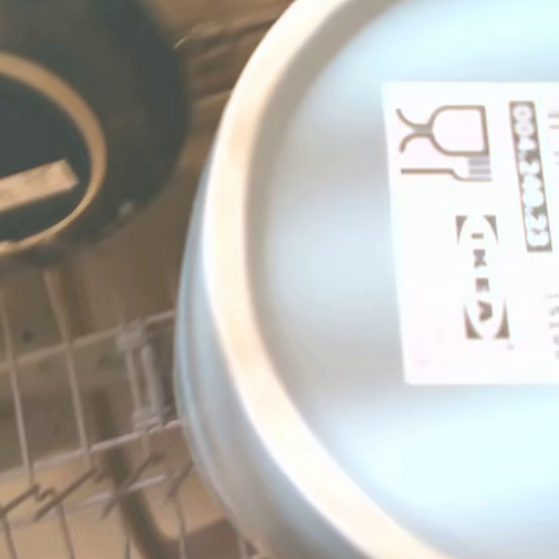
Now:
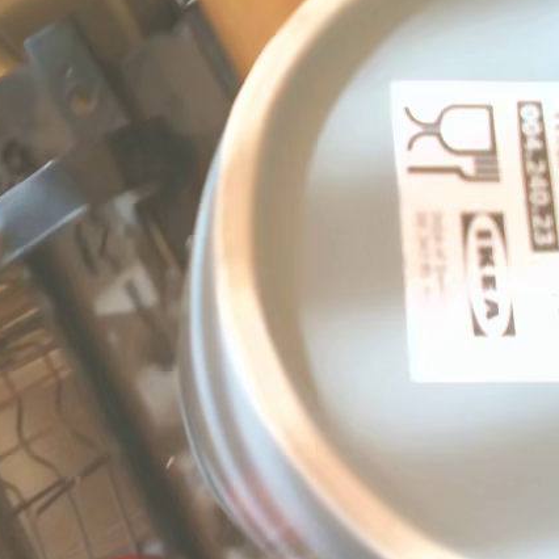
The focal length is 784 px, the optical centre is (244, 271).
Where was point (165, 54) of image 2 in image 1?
out of view
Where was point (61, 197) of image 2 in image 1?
out of view
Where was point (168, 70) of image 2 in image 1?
out of view
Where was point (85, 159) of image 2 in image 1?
out of view
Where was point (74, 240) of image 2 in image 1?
out of view
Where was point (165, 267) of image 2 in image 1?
out of view
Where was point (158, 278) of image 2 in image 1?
out of view
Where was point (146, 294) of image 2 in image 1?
out of view
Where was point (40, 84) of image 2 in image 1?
out of view
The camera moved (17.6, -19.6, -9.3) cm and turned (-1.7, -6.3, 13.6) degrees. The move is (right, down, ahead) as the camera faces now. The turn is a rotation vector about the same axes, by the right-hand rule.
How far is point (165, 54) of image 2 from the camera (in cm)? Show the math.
Same point in image 1: out of view, so can't triangulate
Depth ~ 28.4 cm
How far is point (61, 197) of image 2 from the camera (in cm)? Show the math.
Same point in image 1: out of view, so can't triangulate
Depth ~ 24.8 cm
